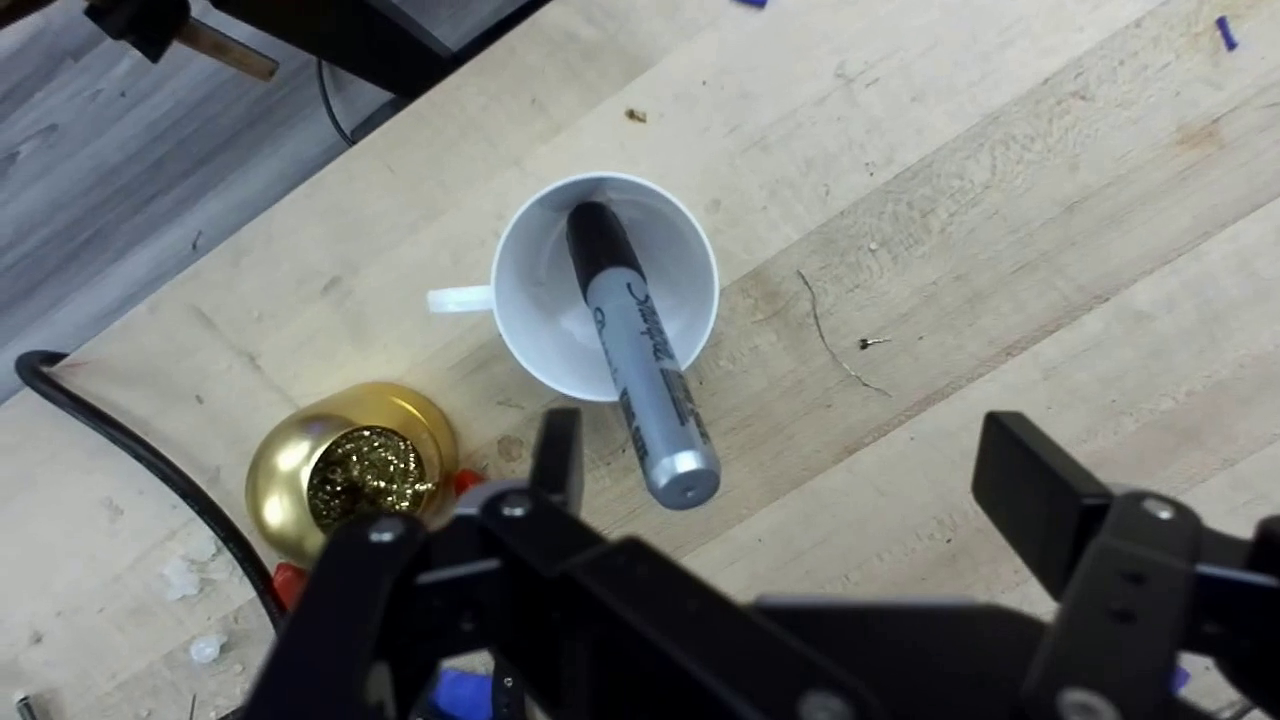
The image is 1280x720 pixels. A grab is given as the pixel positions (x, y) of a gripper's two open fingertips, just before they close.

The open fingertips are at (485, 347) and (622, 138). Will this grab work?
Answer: Yes

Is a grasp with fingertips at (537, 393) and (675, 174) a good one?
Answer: Yes

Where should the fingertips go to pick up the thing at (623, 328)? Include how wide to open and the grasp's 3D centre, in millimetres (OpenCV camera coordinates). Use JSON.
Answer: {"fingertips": [[542, 408], [682, 168]], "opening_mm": 90, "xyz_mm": [-11, -23, 237]}

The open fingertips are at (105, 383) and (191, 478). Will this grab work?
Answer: No

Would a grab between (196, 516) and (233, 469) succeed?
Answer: Yes

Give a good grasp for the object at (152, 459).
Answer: [[175, 517], [232, 445]]

